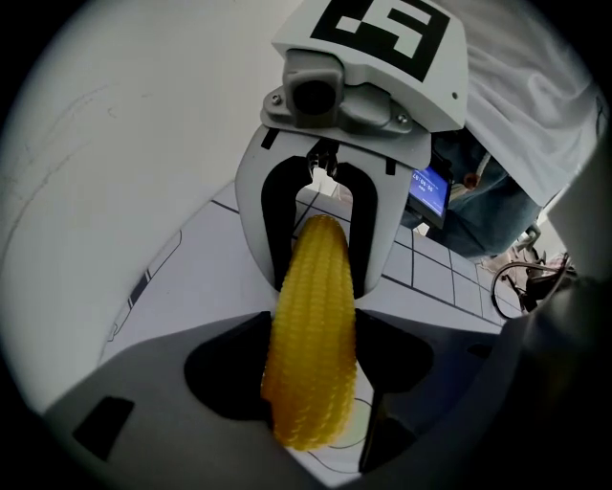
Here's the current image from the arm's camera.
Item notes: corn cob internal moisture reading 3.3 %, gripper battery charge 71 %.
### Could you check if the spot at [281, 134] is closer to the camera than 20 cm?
yes

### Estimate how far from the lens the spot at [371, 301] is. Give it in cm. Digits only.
11.4

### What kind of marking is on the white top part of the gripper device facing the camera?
It has a black-and-white square marker pattern, like a fiducial tag.

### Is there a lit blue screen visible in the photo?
Yes, a lit blue screen is visible on the right side.

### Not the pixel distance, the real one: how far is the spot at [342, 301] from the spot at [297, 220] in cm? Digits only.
9.9

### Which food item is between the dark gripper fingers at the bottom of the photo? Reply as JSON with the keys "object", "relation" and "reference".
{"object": "corn cob", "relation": "between", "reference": "dark gripper fingers"}

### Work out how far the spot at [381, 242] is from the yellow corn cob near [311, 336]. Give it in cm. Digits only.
6.5

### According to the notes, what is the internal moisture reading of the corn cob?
The corn cob's internal moisture reading is 3.3 %.

